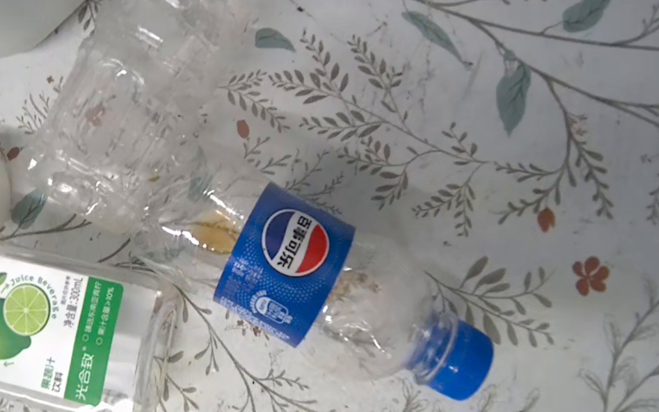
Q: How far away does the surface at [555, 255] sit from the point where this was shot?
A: The camera is 10.1 in from the surface at [555, 255].
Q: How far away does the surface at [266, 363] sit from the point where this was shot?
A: The camera is 9.1 in from the surface at [266, 363].
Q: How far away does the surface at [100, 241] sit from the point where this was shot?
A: The camera is 9.2 in from the surface at [100, 241].
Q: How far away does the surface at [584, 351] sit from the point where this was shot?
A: The camera is 9.8 in from the surface at [584, 351].
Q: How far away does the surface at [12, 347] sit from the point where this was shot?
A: The camera is 7.1 in from the surface at [12, 347].
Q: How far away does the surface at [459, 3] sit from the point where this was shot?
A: The camera is 10.9 in from the surface at [459, 3].
